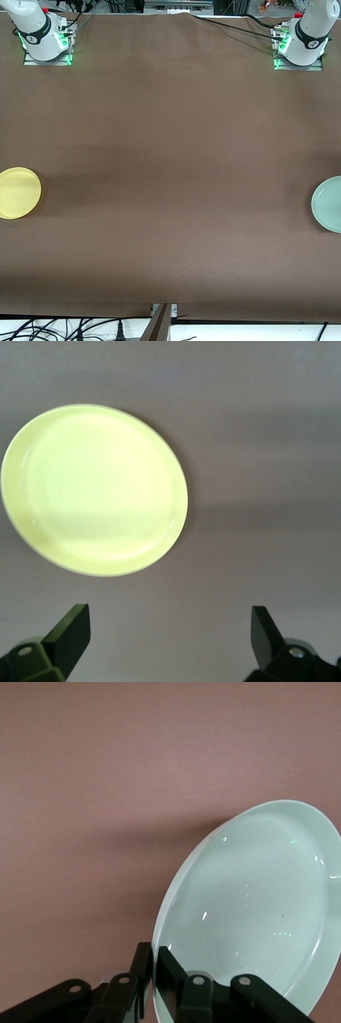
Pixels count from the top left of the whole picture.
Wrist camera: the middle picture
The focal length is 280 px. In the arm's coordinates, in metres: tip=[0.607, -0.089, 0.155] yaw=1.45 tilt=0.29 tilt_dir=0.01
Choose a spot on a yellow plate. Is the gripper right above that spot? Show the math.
Yellow plate: pixel (93, 488)
Where the gripper would land: (174, 514)
Gap right in the image ≈ -0.084 m
Gap up in the image ≈ 0.031 m
Image right, in the arm's axes = (cos(yaw), sin(yaw)) = (cos(1.45), sin(1.45)) = (0.121, 0.993)
Image up, in the arm's axes = (-sin(yaw), cos(yaw)) = (-0.993, 0.121)
Move = gap right × image right + gap up × image up = -0.084 × (0.121, 0.993) + 0.031 × (-0.993, 0.121) = (-0.041, -0.080) m
Goal = tip + move = (0.607, -0.089) + (-0.041, -0.080) = (0.566, -0.169) m
Distance to move = √((-0.041)² + (-0.080)²) = 0.090 m
Lined up (within 0.02 m)? 0.090 ≥ 0.02, so no
